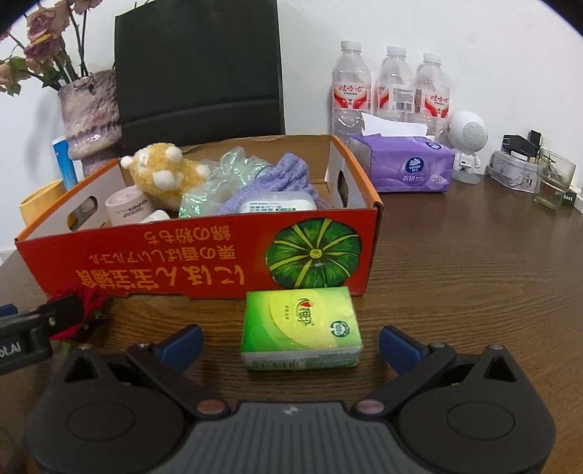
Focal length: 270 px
The purple tissue pack at pixel column 397, row 163 is the goal; which way does the green tissue pack at pixel column 292, row 330 move relative to the camera: farther or closer?
Farther
Which is it in the photo: is the purple vase to the left or to the right of the purple tissue pack at pixel column 397, row 163?
Left
Given that the purple tissue pack at pixel column 397, row 163 won't move, must the green tissue pack at pixel column 292, row 330 go left or right to reach it?
Right
camera-relative depth of the purple vase versus the green tissue pack at pixel column 292, row 330: closer or farther?
Farther
Which way, up or down in the image, would the purple tissue pack at pixel column 397, row 163 have to slide to end up at the green tissue pack at pixel column 292, row 330?
Down
